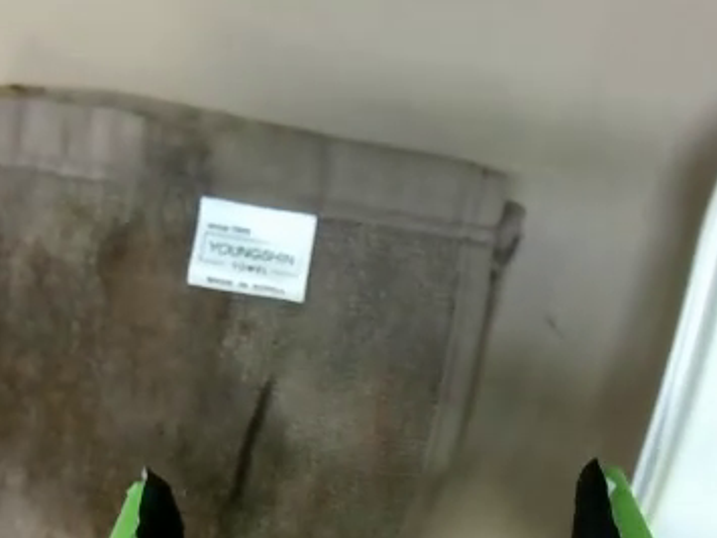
**Question:** How wide should I open the fingers to get around the white label located at <251, 249>? Answer in a sentence.
**Answer:** The white label located at <251, 249> is roughly 3.1 centimetres across.

